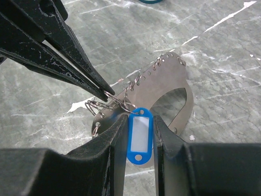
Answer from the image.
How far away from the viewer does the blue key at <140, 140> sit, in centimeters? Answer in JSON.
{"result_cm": 14.9}

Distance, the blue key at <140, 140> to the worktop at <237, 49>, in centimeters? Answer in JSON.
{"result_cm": 20.0}

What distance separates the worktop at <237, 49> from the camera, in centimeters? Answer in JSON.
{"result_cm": 23.7}

